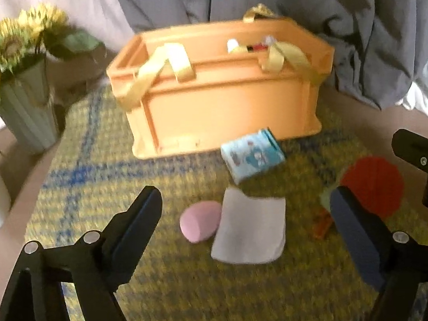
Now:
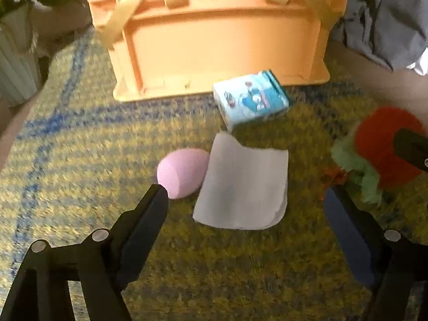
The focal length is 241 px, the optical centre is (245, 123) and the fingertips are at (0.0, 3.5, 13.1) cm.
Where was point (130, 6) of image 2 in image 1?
[146, 81]
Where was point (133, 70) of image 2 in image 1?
[150, 132]
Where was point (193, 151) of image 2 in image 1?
[208, 203]
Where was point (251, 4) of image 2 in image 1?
[249, 75]
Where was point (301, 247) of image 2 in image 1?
[297, 274]
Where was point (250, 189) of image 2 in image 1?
[255, 231]
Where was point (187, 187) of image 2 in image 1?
[205, 232]
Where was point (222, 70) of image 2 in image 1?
[226, 130]
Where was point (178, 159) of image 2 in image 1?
[196, 211]
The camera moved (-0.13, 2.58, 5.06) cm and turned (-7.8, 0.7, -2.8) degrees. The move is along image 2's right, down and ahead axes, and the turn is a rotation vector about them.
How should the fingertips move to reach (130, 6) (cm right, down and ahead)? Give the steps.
In image 1: (146, 81)
Lens distortion: too large to triangulate
Depth: about 19.1 cm
Right of the camera: about -11.0 cm
Down from the camera: about -11.2 cm
From the fingertips = (right, down, depth) - fingertips = (-11.0, -11.2, 19.1) - (0.0, 3.5, 13.1) = (-11.0, -14.7, 6.0) cm
Between the fingers? no
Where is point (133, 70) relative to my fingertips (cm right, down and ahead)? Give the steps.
In image 1: (150, 132)
Lens distortion: too large to triangulate
Depth: about 25.0 cm
Right of the camera: about -12.8 cm
Down from the camera: about -6.1 cm
From the fingertips = (right, down, depth) - fingertips = (-12.8, -6.1, 25.0) - (0.0, 3.5, 13.1) = (-12.8, -9.6, 11.9) cm
Between the fingers? no
